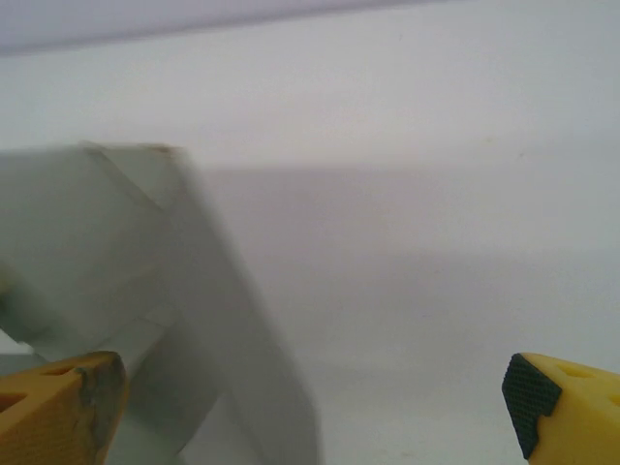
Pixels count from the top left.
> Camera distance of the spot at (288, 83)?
Roughly 0.415m from the viewpoint.
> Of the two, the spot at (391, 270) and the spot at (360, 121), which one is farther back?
The spot at (360, 121) is further.
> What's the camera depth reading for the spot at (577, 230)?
0.258m, roughly.
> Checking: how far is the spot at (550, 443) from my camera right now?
It's roughly 0.077m from the lens.
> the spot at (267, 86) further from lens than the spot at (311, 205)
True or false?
true
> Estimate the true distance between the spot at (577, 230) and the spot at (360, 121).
My estimate is 0.199m.
